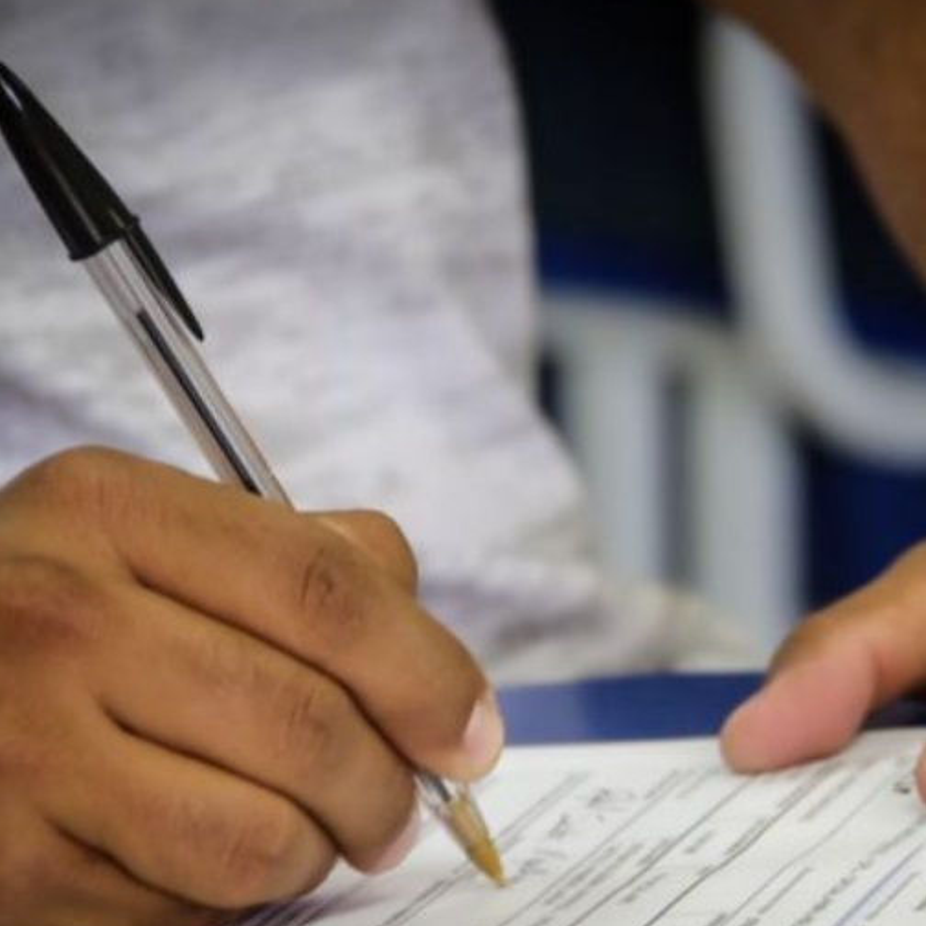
[INFO] the ballpoint pen z-depth: 24 inches.
[INFO] the black pen cap @ (70,186) compared to the point at (394,87), nearer: The black pen cap @ (70,186).
[INFO] the transparent pen barrel/the point at (410,105) farther from lens: The point at (410,105).
[INFO] range to the point at (390,767): 24 inches.
[INFO] depth at the point at (401,429): 32 inches.
